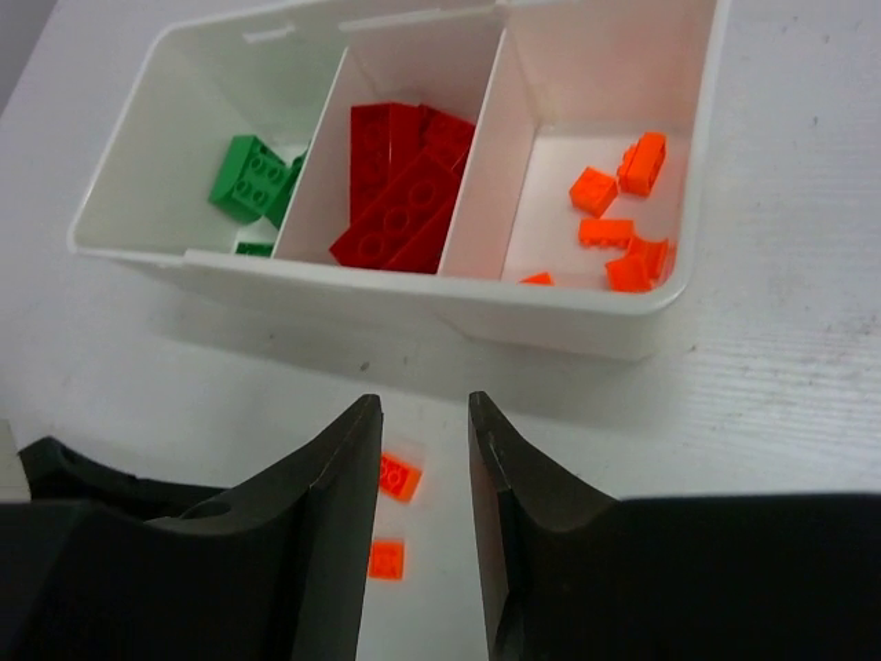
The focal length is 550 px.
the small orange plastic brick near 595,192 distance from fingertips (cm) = 15.1
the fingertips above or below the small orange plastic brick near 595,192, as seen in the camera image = below
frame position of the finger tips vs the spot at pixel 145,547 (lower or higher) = higher
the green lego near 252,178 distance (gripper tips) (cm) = 23.5
